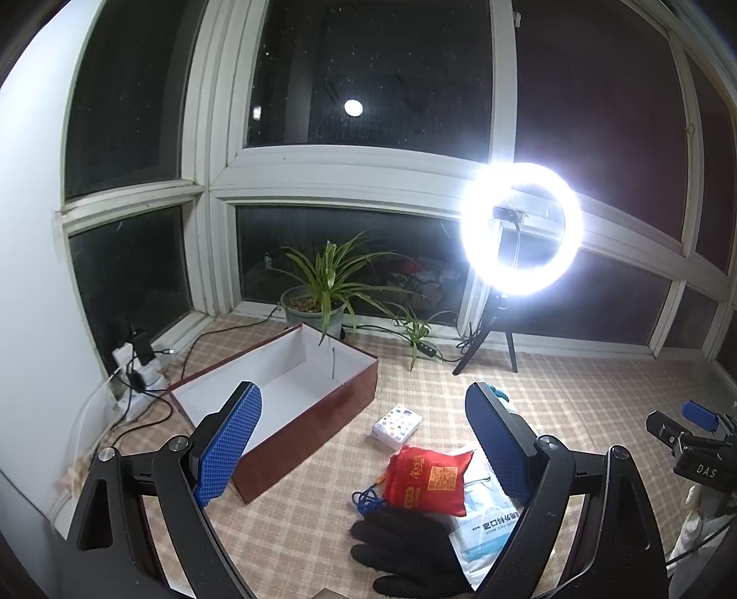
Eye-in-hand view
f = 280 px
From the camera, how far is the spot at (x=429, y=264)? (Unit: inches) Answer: The spot at (x=429, y=264) sits about 27.2in away.
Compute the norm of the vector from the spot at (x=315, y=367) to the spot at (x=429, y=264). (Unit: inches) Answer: My estimate is 14.6in.
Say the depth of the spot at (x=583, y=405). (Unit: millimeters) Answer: Its depth is about 490mm.
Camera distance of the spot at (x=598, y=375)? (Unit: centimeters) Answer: Its depth is about 58.7cm.
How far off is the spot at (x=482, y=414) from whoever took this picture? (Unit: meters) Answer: 0.095m from the camera.
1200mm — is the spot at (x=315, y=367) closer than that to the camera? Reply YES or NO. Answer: YES.
